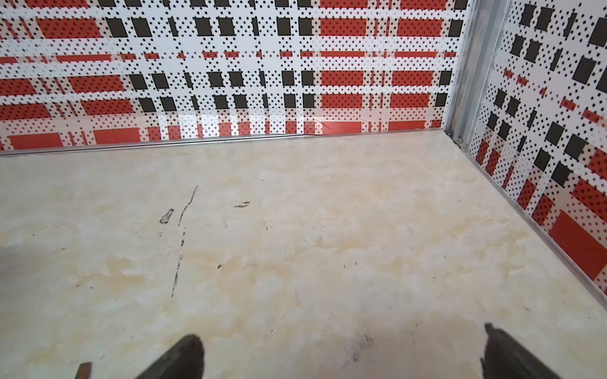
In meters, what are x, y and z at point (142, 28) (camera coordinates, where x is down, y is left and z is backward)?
(-0.204, 0.215, -0.423)

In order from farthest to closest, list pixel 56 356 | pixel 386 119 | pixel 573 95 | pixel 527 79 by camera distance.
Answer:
pixel 386 119
pixel 527 79
pixel 573 95
pixel 56 356

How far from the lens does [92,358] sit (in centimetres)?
22.7

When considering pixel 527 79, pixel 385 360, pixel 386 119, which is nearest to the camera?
pixel 385 360

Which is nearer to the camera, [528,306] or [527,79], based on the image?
[528,306]

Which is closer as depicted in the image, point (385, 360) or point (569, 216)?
point (385, 360)

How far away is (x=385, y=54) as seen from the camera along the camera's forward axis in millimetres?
440

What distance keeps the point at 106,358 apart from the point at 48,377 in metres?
0.034

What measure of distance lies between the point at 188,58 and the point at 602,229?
55.3 centimetres

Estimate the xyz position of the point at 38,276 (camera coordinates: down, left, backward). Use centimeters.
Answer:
(7.6, 24.4, -30.2)

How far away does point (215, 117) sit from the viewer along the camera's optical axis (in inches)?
19.26

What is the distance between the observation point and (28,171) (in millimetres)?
492

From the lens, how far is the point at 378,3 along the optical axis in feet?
1.322

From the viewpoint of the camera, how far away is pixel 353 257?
10.89 inches

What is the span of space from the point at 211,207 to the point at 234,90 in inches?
7.65

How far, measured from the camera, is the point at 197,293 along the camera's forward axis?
0.265 metres

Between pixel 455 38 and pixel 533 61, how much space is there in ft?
0.430

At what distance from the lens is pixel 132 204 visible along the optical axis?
0.389 m

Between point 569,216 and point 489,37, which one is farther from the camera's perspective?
point 489,37

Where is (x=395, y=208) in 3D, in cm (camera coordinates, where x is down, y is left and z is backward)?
(2.1, -10.8, -32.7)

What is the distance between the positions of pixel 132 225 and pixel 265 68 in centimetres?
27.0

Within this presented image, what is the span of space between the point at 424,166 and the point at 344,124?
16.2 cm

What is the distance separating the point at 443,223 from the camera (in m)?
0.298
